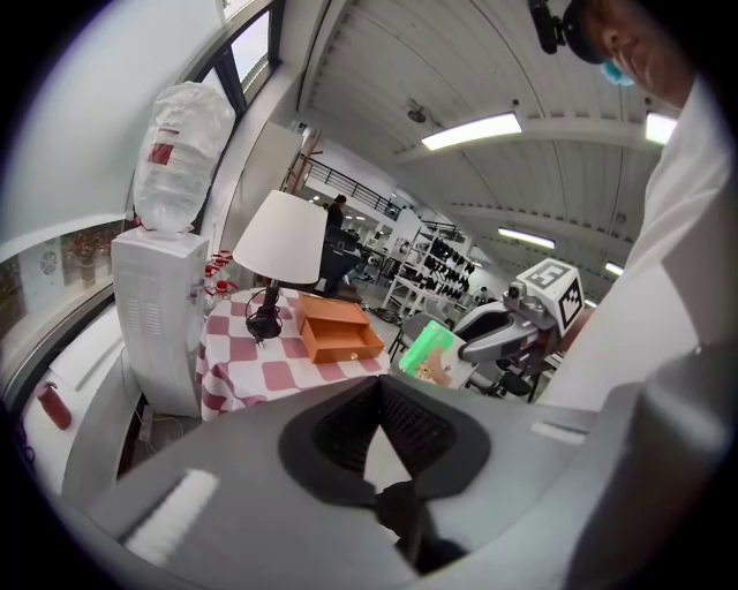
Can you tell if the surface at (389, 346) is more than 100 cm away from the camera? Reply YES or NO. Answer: YES
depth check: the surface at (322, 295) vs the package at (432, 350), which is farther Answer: the surface at (322, 295)
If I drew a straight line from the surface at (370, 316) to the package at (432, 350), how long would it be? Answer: roughly 273 cm
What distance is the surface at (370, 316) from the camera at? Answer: roughly 291 cm
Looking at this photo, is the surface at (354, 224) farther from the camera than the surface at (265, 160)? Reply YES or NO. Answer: YES
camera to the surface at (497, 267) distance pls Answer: roughly 466 cm
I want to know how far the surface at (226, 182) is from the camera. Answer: roughly 123 cm
